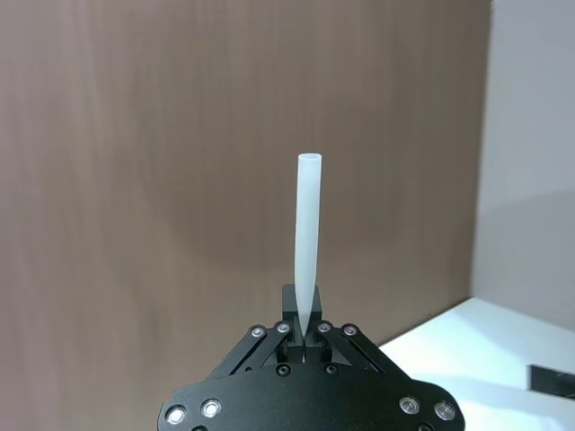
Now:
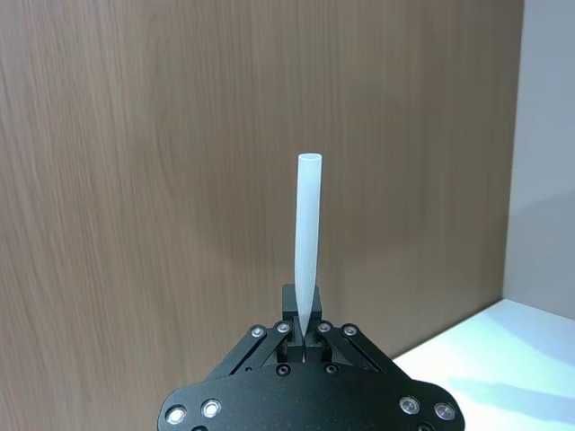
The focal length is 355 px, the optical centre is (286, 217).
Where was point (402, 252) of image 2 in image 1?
[374, 254]
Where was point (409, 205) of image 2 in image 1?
[381, 208]
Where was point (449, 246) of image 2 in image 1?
[421, 248]
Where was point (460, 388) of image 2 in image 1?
hidden
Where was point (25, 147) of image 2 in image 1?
out of view
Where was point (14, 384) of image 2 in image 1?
out of view
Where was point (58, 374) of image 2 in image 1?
out of view
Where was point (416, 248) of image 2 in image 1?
[388, 249]
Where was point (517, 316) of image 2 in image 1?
[483, 314]
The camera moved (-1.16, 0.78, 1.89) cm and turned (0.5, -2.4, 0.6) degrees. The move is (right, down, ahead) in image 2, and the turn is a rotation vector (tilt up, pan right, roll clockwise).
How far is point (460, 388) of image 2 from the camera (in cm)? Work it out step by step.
In image 1: hidden, so can't triangulate
Depth by eye ≈ 49.9 cm
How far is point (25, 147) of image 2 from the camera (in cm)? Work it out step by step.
In image 1: out of view, so can't triangulate
Depth by eye ≈ 27.2 cm
